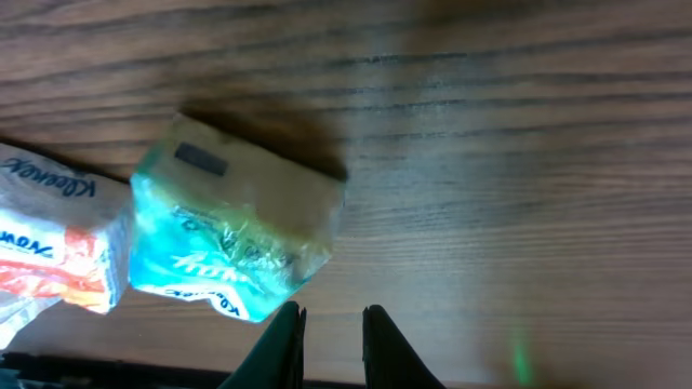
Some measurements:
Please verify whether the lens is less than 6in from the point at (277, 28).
yes

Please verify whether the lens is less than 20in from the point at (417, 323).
yes

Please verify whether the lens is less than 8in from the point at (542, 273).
yes

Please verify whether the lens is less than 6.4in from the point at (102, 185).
yes

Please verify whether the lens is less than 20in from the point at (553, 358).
yes

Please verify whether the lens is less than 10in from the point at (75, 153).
yes

